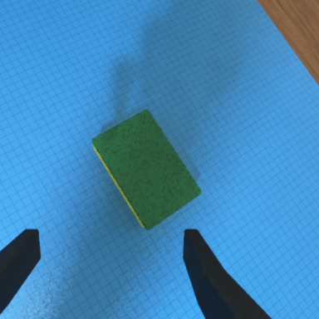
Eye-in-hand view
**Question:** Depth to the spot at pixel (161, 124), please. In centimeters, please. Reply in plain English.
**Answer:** In camera coordinates, the spot at pixel (161, 124) has a depth of 28.1 centimeters.

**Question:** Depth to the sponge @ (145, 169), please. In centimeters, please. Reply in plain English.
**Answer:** In camera coordinates, the sponge @ (145, 169) has a depth of 23.2 centimeters.

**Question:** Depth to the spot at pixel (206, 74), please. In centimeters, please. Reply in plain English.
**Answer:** In camera coordinates, the spot at pixel (206, 74) has a depth of 30.8 centimeters.

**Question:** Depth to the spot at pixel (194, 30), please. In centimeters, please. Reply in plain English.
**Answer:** In camera coordinates, the spot at pixel (194, 30) has a depth of 31.7 centimeters.

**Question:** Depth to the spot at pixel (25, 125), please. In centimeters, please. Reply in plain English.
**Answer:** In camera coordinates, the spot at pixel (25, 125) has a depth of 24.4 centimeters.

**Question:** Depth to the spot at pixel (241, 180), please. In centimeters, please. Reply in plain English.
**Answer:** In camera coordinates, the spot at pixel (241, 180) has a depth of 29.0 centimeters.

